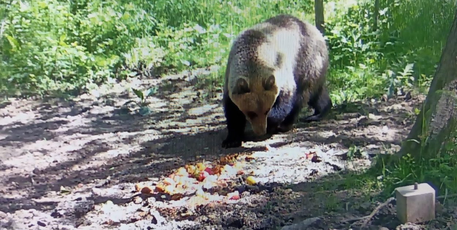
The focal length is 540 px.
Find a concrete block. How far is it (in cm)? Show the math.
Location: (415, 203)
Opposite edges: (396, 216), (434, 189)
Span in pixels = sqrt((434 - 396)^2 + (216 - 189)^2) = 47 px
Physical span ≈ 32.4 cm
Depth = focal length * physical span / span in pixels = 540 * 32.4 / 47 = 372.3 cm
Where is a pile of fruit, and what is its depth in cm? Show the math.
Location: (201, 179)
Opposite edges: (137, 191), (253, 158)
Span in pixels = sqrt((253 - 137)^2 + (191 - 158)^2) = 121 px
Physical span ≈ 82.4 cm
Depth = focal length * physical span / span in pixels = 540 * 82.4 / 121 = 367.7 cm
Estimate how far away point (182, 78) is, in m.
3.605
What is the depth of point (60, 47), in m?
3.487
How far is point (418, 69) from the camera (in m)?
3.955
